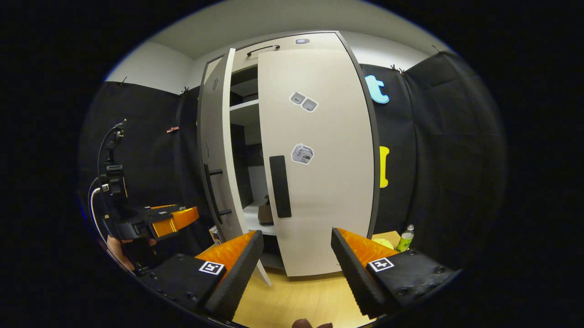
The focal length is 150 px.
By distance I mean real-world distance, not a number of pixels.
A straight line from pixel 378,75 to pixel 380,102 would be 311 mm long.
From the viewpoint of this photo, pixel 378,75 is 828 mm away.
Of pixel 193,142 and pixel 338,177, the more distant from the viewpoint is pixel 193,142.
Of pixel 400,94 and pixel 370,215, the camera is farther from pixel 400,94.
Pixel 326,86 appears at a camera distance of 300 mm.
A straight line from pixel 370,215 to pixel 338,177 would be 159 mm long.
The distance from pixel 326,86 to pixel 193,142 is 1110 mm.
